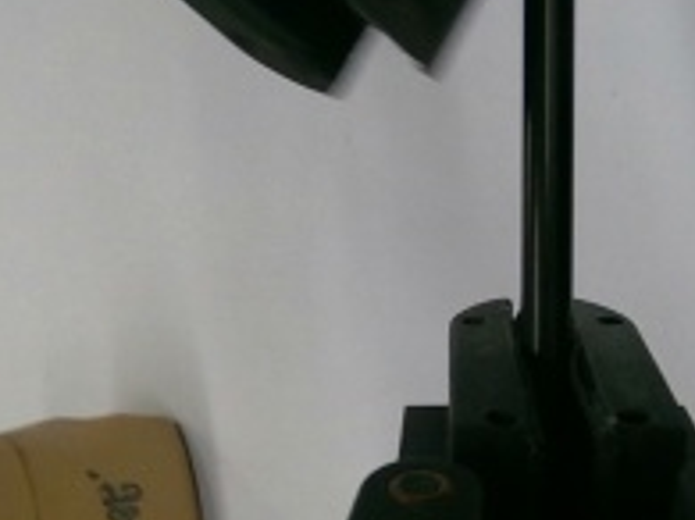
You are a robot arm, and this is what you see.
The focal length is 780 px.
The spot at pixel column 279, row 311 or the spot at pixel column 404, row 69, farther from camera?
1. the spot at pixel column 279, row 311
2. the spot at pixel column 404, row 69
1
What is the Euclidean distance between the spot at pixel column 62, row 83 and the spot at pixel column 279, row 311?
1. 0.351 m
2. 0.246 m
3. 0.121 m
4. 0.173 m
4
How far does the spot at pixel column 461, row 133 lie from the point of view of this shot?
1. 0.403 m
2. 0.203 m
2
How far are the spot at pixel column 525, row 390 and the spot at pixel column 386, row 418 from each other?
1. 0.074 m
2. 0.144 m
2
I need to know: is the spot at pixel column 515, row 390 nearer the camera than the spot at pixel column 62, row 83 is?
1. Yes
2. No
1
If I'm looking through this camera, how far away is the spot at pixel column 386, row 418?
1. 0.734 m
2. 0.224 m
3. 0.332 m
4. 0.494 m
2
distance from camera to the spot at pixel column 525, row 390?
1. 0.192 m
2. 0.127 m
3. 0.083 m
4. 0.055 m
3
